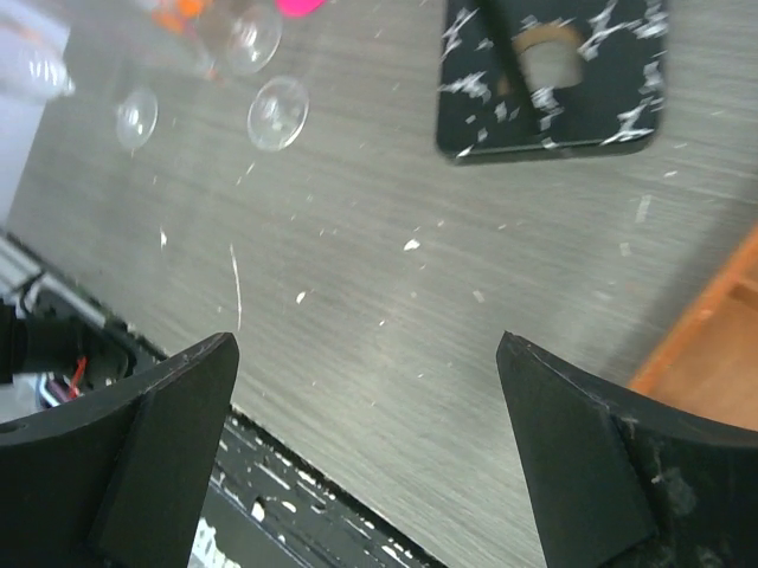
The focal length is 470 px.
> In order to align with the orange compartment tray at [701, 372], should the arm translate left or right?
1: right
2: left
1
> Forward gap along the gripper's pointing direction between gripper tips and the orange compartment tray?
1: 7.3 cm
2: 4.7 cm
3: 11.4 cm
2
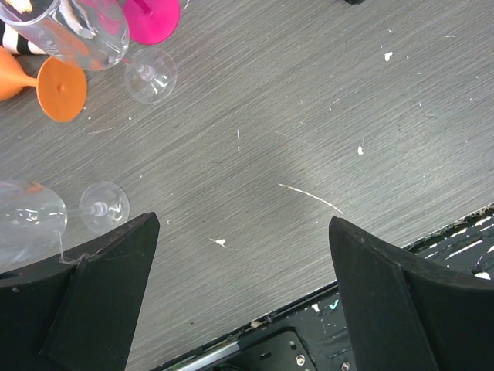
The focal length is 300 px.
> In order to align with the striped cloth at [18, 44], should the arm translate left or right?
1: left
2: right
1
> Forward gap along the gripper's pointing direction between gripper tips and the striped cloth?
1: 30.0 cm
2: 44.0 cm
1
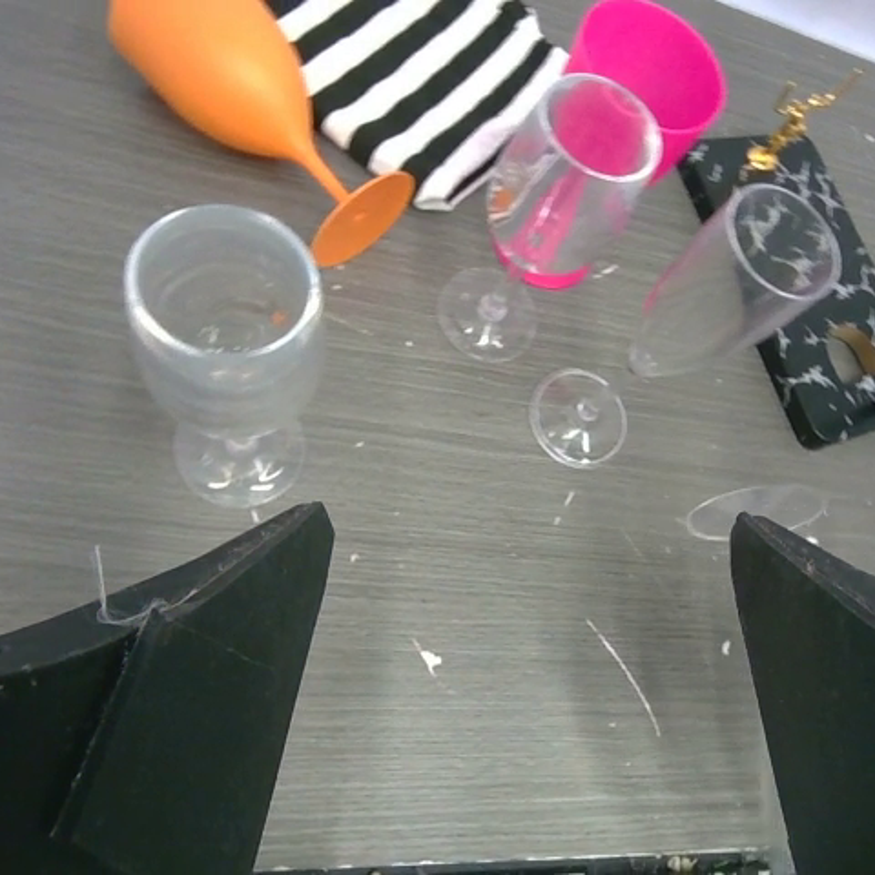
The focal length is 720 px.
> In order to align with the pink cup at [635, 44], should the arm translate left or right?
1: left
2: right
2
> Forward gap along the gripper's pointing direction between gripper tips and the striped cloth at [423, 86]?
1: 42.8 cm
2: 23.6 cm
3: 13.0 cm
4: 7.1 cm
1
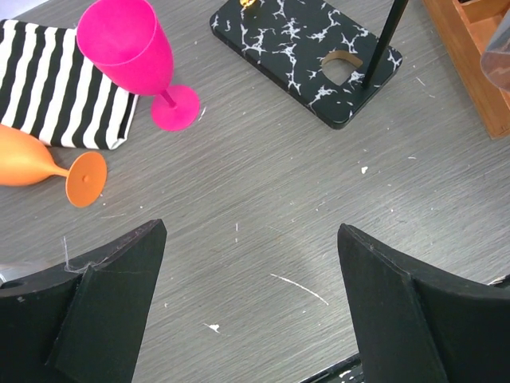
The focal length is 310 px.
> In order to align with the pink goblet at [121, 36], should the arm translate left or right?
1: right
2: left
2
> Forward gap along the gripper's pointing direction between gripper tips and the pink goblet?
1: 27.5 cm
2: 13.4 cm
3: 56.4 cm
1
